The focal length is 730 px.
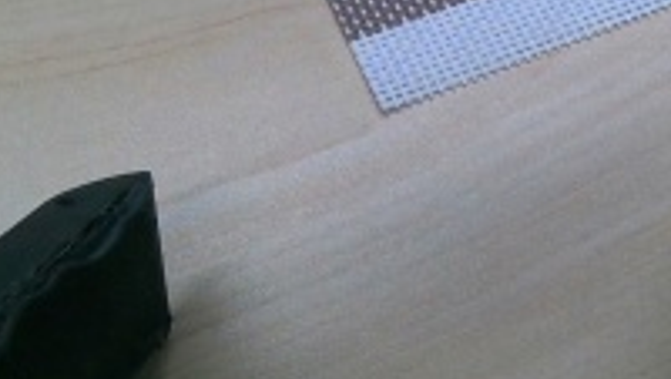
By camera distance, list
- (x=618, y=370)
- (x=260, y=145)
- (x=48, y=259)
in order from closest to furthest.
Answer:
(x=48, y=259) → (x=618, y=370) → (x=260, y=145)

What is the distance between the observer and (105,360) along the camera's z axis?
0.259ft

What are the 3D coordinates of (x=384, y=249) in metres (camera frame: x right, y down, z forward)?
(0.007, 0.009, 0.105)

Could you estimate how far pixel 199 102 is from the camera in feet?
0.392

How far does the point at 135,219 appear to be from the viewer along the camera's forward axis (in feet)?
0.276

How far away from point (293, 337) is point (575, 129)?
5.3cm

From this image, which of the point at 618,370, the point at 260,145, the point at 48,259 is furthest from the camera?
the point at 260,145

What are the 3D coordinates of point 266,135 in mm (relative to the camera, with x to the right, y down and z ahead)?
(-10, -8, 116)

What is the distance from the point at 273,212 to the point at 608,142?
0.052 metres

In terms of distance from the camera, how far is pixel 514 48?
11.7cm

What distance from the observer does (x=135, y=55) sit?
0.125m

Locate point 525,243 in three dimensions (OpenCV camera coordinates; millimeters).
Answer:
(28, 8, 103)

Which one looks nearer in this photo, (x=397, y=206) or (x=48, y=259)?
(x=48, y=259)

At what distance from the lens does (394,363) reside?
9.8cm

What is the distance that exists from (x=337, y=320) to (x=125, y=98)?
0.167ft

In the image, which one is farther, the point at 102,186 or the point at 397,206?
the point at 397,206

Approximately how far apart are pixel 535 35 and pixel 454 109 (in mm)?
20

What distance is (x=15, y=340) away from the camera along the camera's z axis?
65 millimetres

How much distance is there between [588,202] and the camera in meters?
0.105

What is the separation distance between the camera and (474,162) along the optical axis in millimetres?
109

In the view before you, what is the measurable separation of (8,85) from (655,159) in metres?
0.104

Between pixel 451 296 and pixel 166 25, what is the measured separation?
0.220ft

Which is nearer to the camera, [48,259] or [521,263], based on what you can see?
[48,259]
